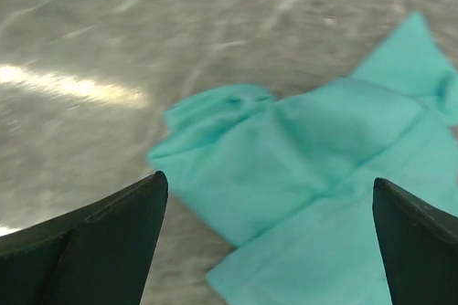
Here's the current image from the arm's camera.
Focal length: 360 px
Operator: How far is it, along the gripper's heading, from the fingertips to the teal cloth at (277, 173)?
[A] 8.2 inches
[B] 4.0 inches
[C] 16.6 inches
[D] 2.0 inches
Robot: [B]
